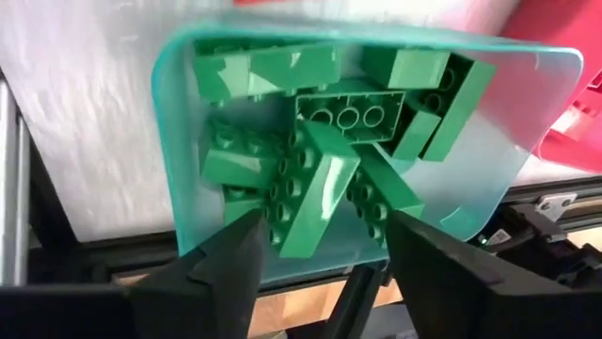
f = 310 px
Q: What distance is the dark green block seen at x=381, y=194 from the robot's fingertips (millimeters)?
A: 65 mm.
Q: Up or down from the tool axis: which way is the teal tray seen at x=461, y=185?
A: Down.
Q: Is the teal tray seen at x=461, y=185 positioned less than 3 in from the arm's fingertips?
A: No.
